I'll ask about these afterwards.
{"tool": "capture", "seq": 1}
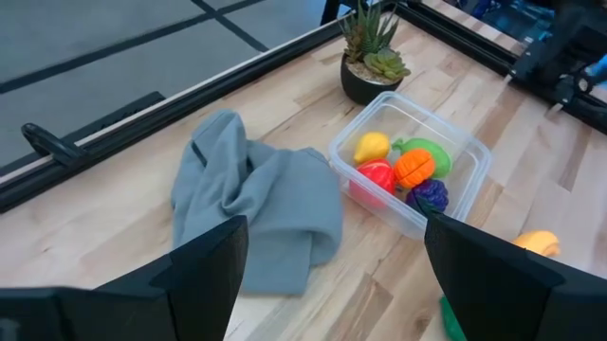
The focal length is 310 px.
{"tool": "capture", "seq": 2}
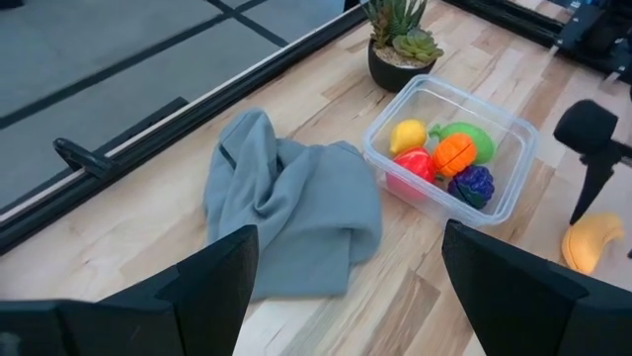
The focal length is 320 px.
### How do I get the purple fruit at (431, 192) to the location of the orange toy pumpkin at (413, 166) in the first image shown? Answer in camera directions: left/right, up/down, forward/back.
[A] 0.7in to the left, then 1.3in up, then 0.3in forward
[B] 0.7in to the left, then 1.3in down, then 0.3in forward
[A] 0.7in to the left, then 1.3in up, then 0.3in forward

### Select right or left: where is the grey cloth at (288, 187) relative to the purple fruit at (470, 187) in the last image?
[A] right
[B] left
[B] left

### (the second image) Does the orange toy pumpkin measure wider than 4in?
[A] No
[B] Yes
[A] No

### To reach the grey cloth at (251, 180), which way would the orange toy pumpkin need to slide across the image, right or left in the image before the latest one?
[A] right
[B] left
[B] left

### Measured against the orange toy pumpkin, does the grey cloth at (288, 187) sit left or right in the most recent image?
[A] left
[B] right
[A] left

